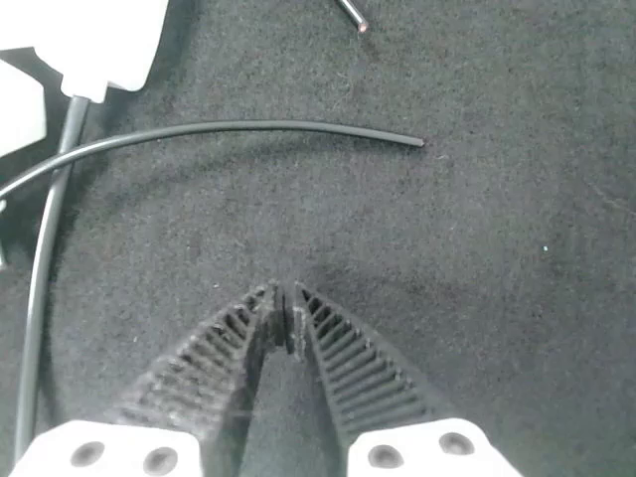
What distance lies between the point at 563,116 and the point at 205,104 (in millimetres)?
111

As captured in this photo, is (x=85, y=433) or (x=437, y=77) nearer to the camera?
(x=85, y=433)

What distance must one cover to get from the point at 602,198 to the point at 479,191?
3.6 centimetres

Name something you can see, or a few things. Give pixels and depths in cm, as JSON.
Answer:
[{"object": "white socket", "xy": [100, 41], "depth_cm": 12.8}]

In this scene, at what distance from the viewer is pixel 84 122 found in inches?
5.39

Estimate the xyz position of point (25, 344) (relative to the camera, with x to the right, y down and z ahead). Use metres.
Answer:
(-0.086, 0.034, 0.136)

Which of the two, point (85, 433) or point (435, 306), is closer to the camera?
point (85, 433)

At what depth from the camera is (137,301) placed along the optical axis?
0.139 metres

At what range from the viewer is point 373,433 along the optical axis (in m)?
0.077

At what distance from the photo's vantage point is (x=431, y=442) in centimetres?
7.5

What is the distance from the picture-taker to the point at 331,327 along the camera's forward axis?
111 millimetres

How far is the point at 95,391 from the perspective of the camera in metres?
0.137

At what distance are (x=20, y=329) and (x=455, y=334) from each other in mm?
132

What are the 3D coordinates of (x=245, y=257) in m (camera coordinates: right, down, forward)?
(-0.020, 0.008, 0.139)

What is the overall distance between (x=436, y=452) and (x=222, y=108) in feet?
0.372

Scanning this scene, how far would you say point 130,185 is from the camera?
14.2 cm

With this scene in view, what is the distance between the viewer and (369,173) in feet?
0.458

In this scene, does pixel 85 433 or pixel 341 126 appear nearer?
pixel 85 433
